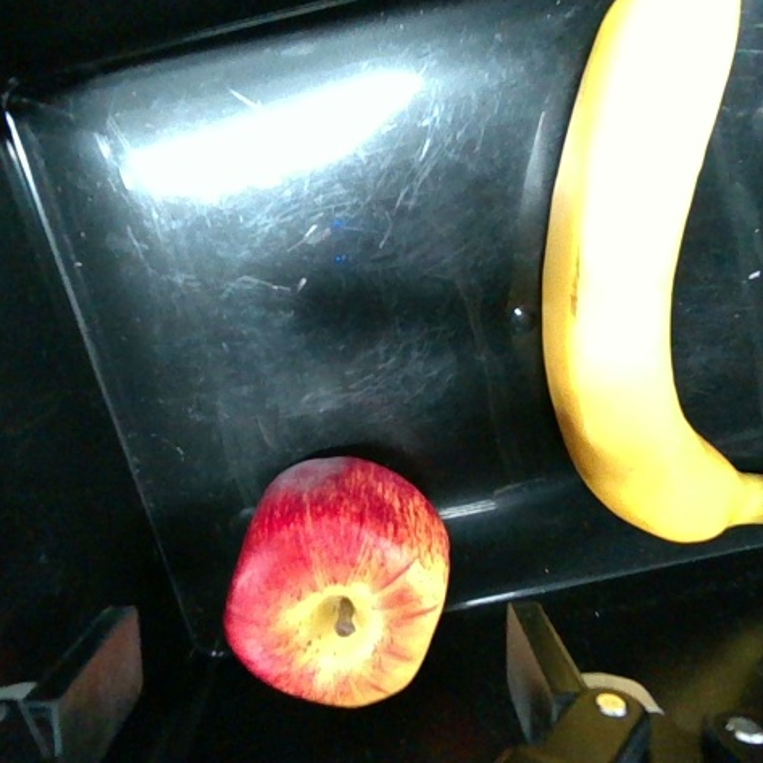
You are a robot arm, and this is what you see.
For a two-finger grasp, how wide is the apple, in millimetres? 60
